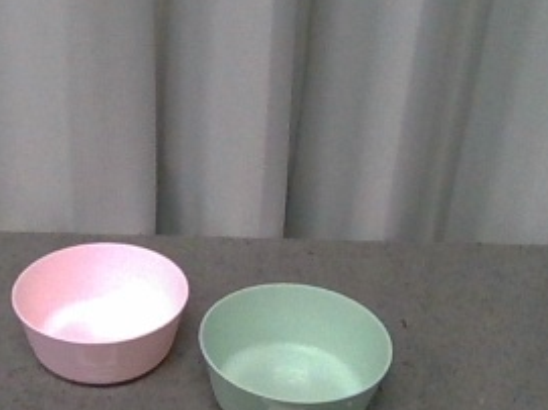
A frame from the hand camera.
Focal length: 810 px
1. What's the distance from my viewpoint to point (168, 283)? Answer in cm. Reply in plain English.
Along the camera's viewing axis, point (168, 283) is 57.0 cm out.
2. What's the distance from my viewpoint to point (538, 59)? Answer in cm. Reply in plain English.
Along the camera's viewing axis, point (538, 59) is 68.9 cm out.
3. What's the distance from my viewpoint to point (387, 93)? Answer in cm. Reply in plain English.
Along the camera's viewing axis, point (387, 93) is 67.9 cm out.
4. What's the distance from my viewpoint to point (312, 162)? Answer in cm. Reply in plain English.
Along the camera's viewing axis, point (312, 162) is 72.2 cm out.
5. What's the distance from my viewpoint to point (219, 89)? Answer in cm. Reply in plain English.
Along the camera's viewing axis, point (219, 89) is 65.5 cm out.
